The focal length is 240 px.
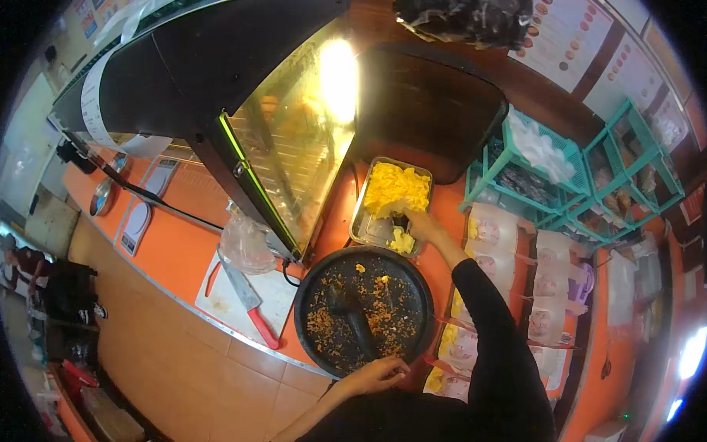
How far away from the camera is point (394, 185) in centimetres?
70.4

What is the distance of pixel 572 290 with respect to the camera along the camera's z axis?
54.7cm

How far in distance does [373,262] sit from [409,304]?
148 millimetres

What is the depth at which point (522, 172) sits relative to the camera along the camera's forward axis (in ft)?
1.74

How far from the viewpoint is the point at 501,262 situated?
0.62 meters

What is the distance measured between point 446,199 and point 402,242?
26.2 centimetres

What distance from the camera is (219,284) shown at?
0.61 meters

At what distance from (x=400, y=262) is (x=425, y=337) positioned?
21.2 cm

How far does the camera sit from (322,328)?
552 millimetres

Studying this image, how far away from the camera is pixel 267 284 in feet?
2.04

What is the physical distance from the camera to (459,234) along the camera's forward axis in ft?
2.31

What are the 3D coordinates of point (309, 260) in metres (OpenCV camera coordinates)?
(-0.119, 0.105, 0.626)

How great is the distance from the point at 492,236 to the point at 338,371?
59.5 cm

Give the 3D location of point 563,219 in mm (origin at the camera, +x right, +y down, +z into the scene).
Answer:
(695, -14, 559)

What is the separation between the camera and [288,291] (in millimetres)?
614

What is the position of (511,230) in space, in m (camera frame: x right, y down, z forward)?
(0.511, 0.026, 0.652)
